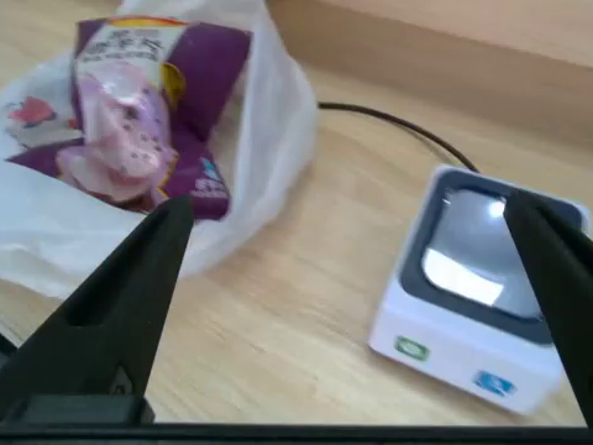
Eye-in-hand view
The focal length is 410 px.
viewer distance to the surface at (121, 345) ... 78 mm
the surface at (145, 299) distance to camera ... 89 mm
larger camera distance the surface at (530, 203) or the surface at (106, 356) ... the surface at (530, 203)
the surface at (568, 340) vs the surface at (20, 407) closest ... the surface at (20, 407)
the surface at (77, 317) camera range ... 79 mm
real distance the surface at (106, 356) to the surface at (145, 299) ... 18 mm
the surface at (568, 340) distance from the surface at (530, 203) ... 39 mm
